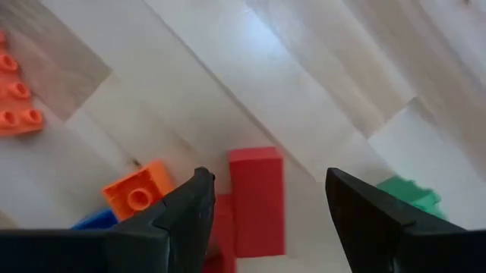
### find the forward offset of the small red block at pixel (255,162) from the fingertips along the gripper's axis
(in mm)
24 mm.

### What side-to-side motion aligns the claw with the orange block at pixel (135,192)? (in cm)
Left 7.4 cm.

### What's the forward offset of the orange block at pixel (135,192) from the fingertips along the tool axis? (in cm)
2.4 cm.

